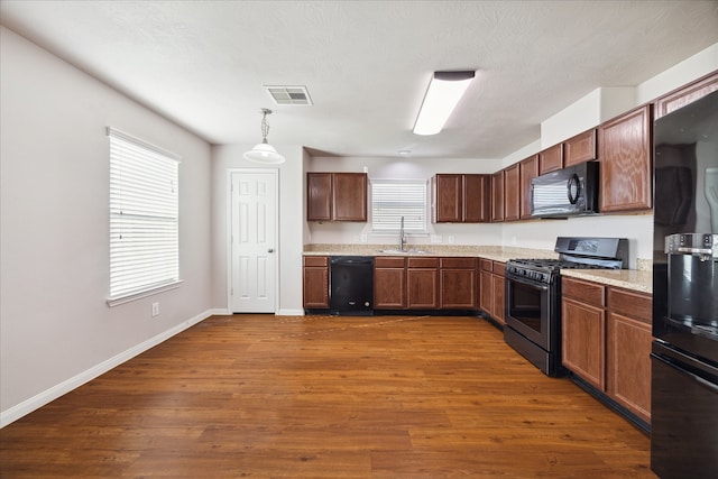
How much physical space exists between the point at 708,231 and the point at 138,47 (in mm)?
3298

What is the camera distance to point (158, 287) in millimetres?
3107

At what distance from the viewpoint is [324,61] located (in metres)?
2.11

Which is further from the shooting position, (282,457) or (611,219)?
(611,219)

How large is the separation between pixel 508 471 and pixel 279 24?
2825 millimetres

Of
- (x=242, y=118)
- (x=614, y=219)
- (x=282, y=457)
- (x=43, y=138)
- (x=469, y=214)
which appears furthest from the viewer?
(x=469, y=214)

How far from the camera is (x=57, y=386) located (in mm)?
2082

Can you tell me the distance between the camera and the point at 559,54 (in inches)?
79.8

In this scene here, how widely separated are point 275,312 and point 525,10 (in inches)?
164

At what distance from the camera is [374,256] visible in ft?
13.9

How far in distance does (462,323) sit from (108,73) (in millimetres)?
4516

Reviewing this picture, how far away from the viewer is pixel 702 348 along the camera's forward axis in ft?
3.86

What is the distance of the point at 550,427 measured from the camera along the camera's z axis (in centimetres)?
181

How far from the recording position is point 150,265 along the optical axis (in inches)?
119

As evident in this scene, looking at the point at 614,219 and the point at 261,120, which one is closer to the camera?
the point at 614,219

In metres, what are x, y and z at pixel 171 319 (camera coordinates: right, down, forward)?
(-2.20, 0.93, 3.35)

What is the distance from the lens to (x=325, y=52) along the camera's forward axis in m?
2.01

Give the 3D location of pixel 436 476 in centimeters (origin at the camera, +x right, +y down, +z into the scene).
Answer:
(40, 120, 145)

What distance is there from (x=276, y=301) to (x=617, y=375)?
3.76 meters

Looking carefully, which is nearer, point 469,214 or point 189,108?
point 189,108

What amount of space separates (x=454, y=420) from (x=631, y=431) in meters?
1.06

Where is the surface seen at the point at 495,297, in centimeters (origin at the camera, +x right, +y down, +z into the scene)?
(173, 74, 364)

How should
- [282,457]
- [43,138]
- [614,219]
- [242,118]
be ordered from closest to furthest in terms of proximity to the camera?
[282,457]
[43,138]
[614,219]
[242,118]
